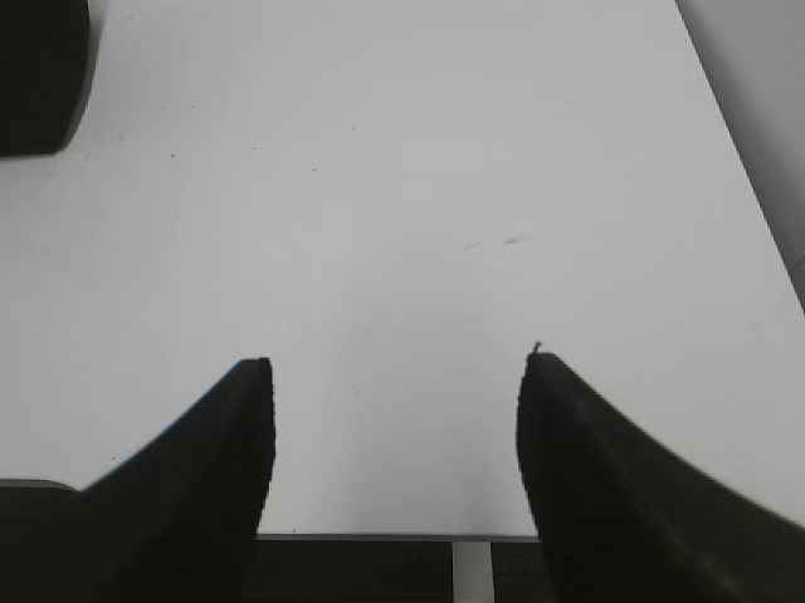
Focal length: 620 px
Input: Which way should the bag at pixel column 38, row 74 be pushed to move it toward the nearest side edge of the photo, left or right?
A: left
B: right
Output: A
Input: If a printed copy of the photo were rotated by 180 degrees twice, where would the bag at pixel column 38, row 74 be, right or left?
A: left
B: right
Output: A
